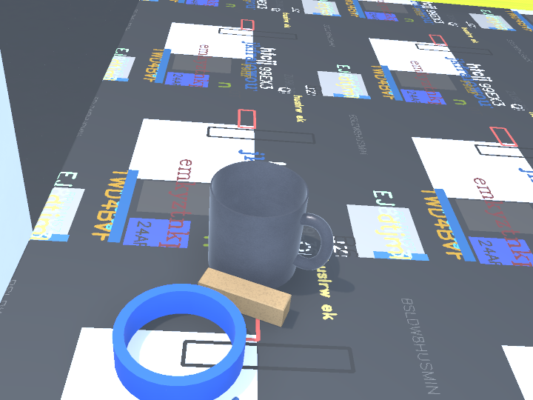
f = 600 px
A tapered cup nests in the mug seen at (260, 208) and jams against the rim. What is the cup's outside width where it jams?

7 centimeters

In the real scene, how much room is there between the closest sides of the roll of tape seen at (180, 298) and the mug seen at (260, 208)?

3 centimeters

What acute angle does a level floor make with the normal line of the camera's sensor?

36 degrees

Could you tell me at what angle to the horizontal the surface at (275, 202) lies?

89 degrees

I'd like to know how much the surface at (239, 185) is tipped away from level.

89 degrees

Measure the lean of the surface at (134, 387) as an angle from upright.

0 degrees

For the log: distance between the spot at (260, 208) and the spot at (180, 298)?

12 centimeters

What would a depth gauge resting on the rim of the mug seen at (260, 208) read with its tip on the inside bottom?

7 centimeters

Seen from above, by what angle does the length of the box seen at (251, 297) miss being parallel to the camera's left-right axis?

20 degrees

